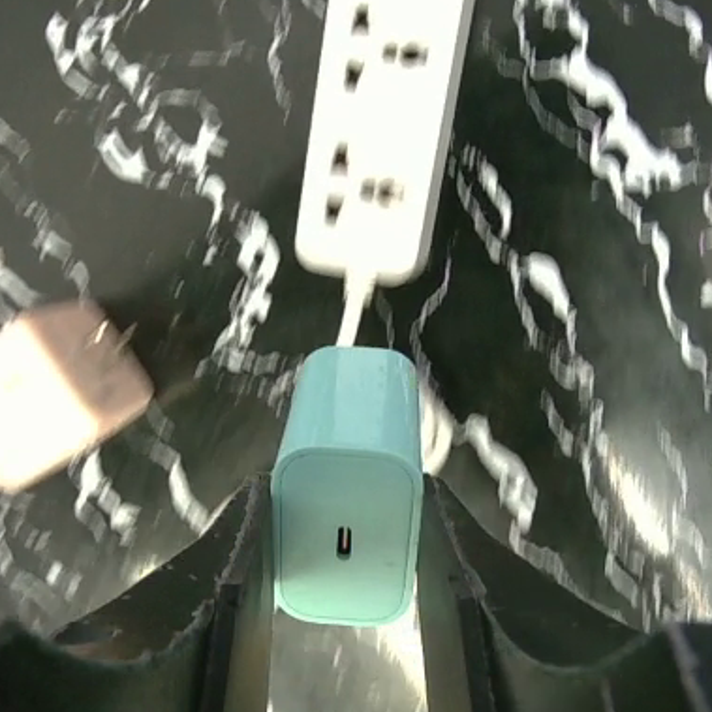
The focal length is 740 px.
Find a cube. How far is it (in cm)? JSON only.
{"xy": [51, 387], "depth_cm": 29.6}
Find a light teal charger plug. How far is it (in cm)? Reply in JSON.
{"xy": [346, 481], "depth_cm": 12.9}
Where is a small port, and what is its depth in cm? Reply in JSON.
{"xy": [359, 27], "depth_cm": 26.5}
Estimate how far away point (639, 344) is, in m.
0.298
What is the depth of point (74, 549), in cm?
38.1
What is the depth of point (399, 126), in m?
0.269
